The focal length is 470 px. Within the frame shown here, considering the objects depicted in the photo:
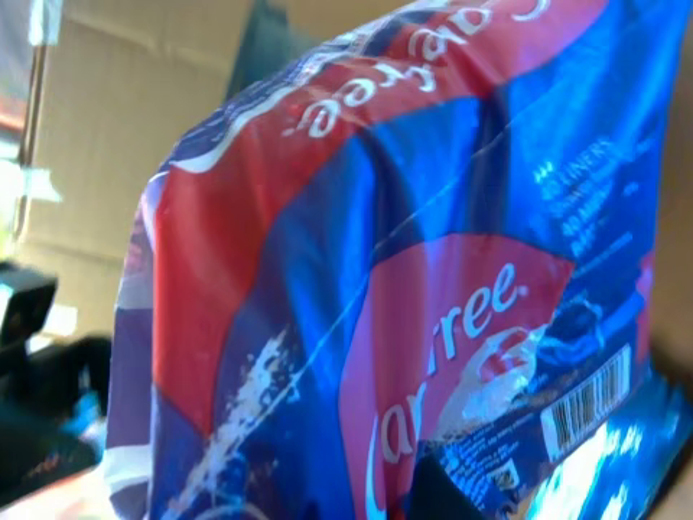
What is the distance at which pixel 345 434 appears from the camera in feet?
0.228

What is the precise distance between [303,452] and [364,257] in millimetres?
30

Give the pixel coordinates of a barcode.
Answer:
(588, 397)

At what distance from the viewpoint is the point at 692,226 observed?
0.895 feet

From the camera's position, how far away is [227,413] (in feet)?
0.227

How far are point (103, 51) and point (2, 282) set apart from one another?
574mm

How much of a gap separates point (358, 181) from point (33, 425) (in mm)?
271

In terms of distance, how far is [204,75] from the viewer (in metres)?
0.734

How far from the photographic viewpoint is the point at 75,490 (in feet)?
0.825

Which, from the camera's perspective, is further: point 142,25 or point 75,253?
point 75,253

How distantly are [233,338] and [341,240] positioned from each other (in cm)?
2.2

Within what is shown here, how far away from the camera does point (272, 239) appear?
0.070 metres

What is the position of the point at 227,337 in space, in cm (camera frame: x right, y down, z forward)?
(-1.8, 1.2, 7.0)

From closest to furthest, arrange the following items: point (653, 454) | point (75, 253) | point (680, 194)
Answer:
point (653, 454) < point (680, 194) < point (75, 253)

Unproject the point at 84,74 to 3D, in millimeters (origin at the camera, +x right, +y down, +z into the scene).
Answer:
(-414, -293, 717)

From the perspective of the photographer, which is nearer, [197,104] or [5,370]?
[5,370]

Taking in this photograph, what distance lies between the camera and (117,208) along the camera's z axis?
77.9 centimetres

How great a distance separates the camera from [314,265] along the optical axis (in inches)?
2.79
